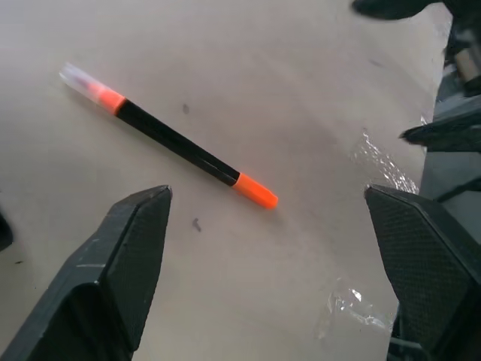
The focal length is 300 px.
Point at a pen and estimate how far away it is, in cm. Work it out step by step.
Position in the image: (170, 138)
Edges: (62, 70), (275, 206)
Apparent size = √((275 − 62)² + (206 − 70)²) = 253 px
Actual size ≈ 14.0 cm
Distance = focal length × actual size / apparent size = 300 × 14.0 / 253 = 16.6 cm
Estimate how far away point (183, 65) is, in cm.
18.7
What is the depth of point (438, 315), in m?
0.064
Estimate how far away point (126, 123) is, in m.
0.158
